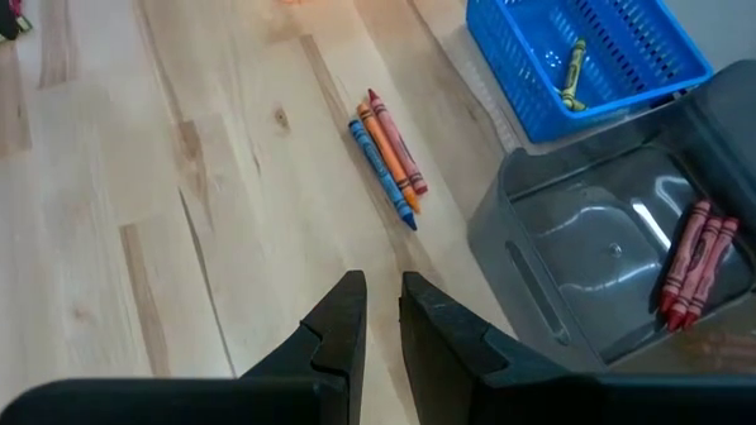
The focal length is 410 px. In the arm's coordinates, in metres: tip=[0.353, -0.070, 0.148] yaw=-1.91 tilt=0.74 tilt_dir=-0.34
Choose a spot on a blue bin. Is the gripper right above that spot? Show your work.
Blue bin: at (533, 86)
Spot straight below the gripper: (368, 348)
Error right in the picture ≈ 0.110 m
Error up in the picture ≈ 0.163 m
Picture right, in the arm's axes = (cos(yaw), sin(yaw)) = (cos(-1.91), sin(-1.91)) = (-0.333, -0.943)
Picture up, in the arm's axes = (-sin(yaw), cos(yaw)) = (0.943, -0.333)
Move = error right · picture right + error up · picture up = 0.110 · (-0.333, -0.943) + 0.163 · (0.943, -0.333) = (0.117, -0.158) m
Target = tip + move = (0.353, -0.070) + (0.117, -0.158) = (0.470, -0.228) m
Distance to move = √(0.117² + (-0.158)²) = 0.197 m
Lined up (within 0.02 m)? 0.197 ≥ 0.02, so no
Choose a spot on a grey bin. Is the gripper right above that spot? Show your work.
Grey bin: at (695, 259)
Spot straight below the gripper: (368, 348)
Error right in the picture ≈ 0.216 m
Error up in the picture ≈ 0.055 m
Picture right, in the arm's axes = (cos(yaw), sin(yaw)) = (cos(-1.91), sin(-1.91)) = (-0.333, -0.943)
Picture up, in the arm's axes = (-sin(yaw), cos(yaw)) = (0.943, -0.333)
Move = error right · picture right + error up · picture up = 0.216 · (-0.333, -0.943) + 0.055 · (0.943, -0.333) = (-0.020, -0.222) m
Target = tip + move = (0.353, -0.070) + (-0.020, -0.222) = (0.333, -0.292) m
Distance to move = √((-0.020)² + (-0.222)²) = 0.223 m
Lined up (within 0.02 m)? 0.223 ≥ 0.02, so no
